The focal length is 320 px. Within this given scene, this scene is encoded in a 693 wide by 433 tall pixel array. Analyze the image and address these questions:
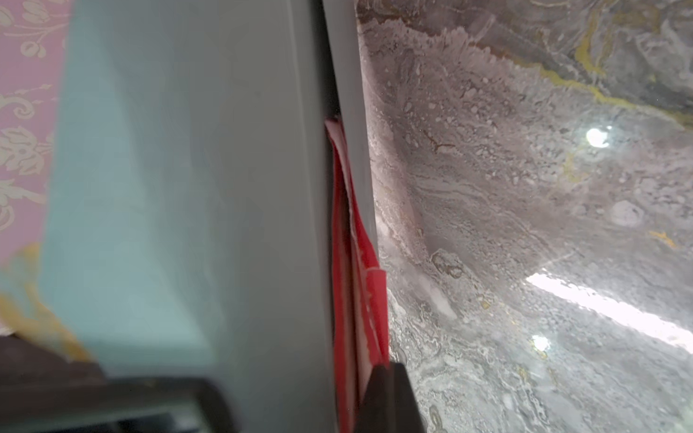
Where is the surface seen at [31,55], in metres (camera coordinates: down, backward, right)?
(-0.186, -0.433, -0.383)

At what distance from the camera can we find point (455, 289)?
189 mm

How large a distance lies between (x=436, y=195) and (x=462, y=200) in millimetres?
17

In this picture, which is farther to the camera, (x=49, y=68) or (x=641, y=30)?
(x=49, y=68)

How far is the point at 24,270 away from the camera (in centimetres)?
6.4

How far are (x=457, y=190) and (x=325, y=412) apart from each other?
12.6 centimetres

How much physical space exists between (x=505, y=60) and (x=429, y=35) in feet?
0.138

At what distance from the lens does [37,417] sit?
6.5cm

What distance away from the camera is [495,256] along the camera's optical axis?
16.3cm

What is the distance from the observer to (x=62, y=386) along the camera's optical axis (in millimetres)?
69

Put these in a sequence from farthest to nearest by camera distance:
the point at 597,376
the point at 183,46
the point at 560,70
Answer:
the point at 597,376 → the point at 560,70 → the point at 183,46

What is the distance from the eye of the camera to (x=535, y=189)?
0.137 metres

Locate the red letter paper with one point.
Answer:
(346,228)

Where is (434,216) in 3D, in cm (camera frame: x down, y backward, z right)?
(0.0, -18.4, 5.4)

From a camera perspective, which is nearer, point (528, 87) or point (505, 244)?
point (528, 87)

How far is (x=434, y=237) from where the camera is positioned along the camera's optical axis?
0.620 feet

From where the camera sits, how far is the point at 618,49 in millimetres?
102

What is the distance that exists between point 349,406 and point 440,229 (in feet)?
0.399
